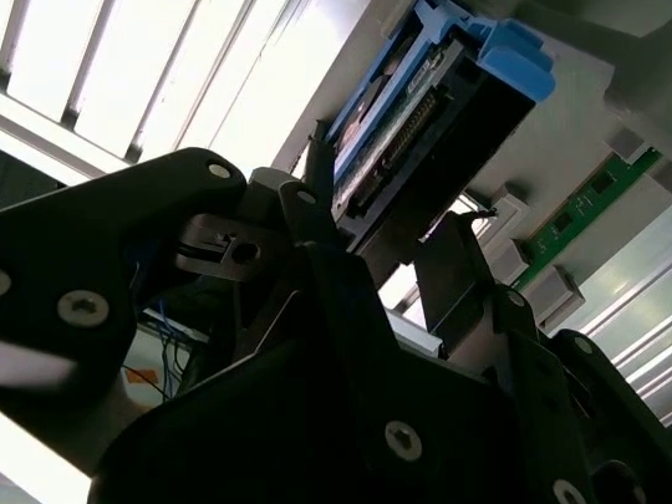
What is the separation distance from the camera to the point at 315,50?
0.25 metres

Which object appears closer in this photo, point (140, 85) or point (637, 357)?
point (140, 85)

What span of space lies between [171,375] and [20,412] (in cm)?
140.0

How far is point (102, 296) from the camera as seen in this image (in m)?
0.07

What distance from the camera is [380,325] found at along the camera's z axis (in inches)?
3.20

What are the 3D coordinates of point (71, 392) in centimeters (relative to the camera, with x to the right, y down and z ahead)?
(-3.4, 1.8, 6.4)

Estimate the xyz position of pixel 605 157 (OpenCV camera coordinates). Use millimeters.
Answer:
(149, -52, 267)

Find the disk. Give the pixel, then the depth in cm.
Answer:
(421,103), 11.8 cm

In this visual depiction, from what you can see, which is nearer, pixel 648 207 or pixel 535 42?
pixel 535 42

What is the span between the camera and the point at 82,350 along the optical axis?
62 mm

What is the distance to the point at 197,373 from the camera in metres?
1.08

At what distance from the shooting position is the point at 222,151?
28.8 centimetres

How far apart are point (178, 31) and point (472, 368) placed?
232 millimetres

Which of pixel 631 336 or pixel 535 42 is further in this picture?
pixel 631 336

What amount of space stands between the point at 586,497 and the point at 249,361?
51mm

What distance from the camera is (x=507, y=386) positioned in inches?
3.42

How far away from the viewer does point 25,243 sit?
0.07 m

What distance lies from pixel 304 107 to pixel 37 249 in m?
0.22
